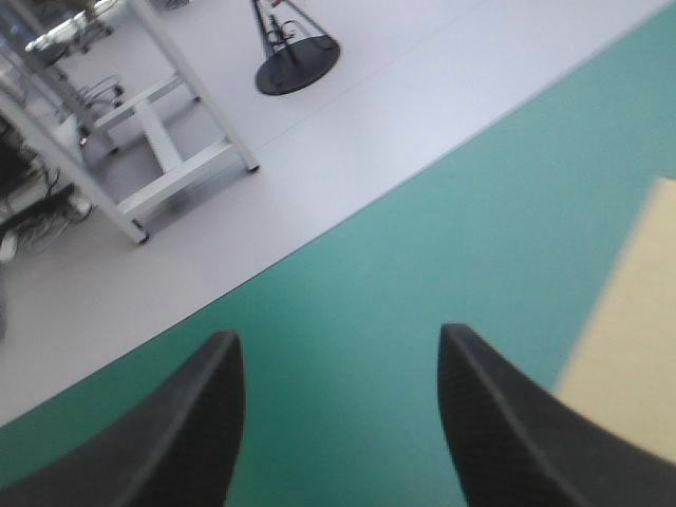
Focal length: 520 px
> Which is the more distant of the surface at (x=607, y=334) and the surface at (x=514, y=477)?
the surface at (x=607, y=334)
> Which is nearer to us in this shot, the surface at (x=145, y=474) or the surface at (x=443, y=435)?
the surface at (x=145, y=474)
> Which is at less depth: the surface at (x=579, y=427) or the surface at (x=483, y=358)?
the surface at (x=579, y=427)
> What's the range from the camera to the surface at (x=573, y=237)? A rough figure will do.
about 483 millimeters
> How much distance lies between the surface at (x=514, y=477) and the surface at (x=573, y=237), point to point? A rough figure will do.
about 453 millimeters
